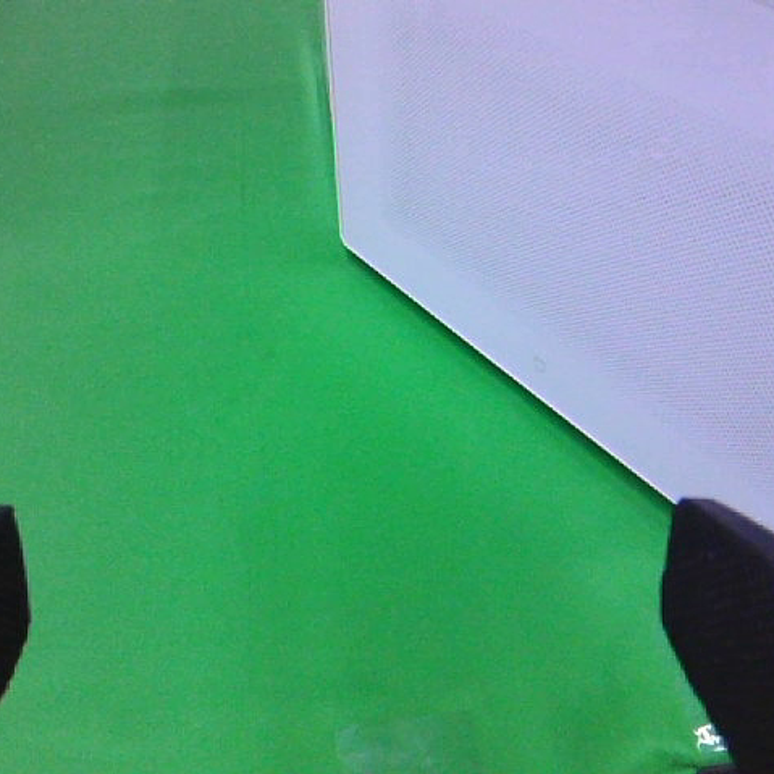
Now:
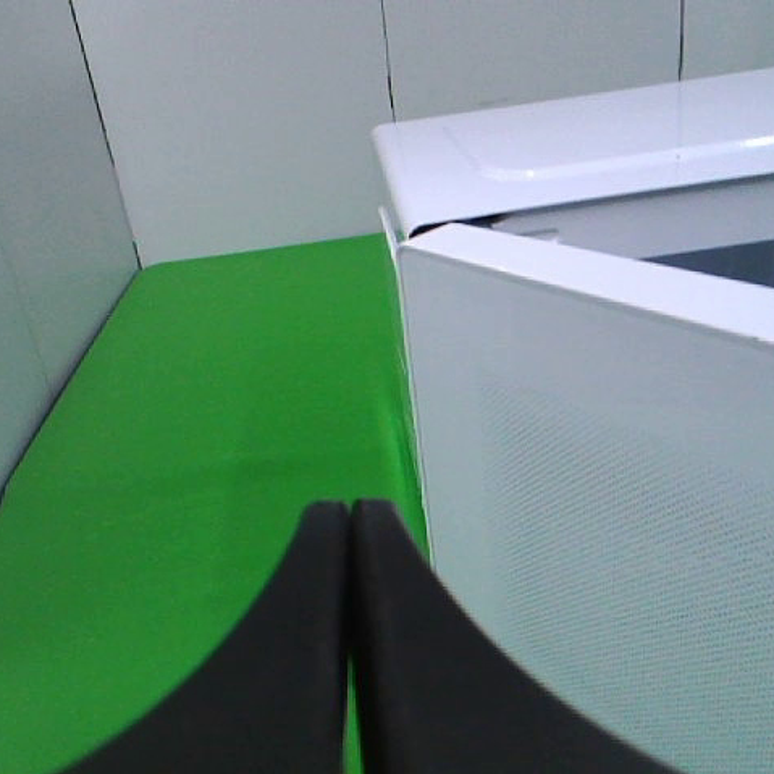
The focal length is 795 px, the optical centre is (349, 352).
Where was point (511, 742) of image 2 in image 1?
on the gripper
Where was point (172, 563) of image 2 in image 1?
[116, 169]
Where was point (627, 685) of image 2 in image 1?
[465, 231]
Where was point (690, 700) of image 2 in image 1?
[503, 233]
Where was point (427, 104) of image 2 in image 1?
out of view
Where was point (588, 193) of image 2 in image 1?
out of view
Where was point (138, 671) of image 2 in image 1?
[96, 245]
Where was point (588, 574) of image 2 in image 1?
[447, 148]
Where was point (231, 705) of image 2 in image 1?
on the gripper
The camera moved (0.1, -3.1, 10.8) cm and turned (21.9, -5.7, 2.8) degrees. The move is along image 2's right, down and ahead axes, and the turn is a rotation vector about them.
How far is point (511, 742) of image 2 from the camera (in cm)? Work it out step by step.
In image 1: it moves with the camera, so can't triangulate
Estimated depth ≈ 6.2 cm
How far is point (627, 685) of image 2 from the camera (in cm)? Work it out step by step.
In image 1: (465, 231)
Lens distortion: small
Without the rotation = (465, 231) rotated by (-21.9, 5.7, -2.8) degrees = (552, 532)
Shift in y = 532 − 685 = -153 px
Pixels from centre = 532 − 352 = 180 px
Depth = (focal length × move down − pixels from centre × move ahead) ÷ shift = (795 × (-3.1) − 180 × 10.8) ÷ (-153) = (-2464.5 − 1944) ÷ (-153) = -4408.5 ÷ (-153) = 28.8 cm
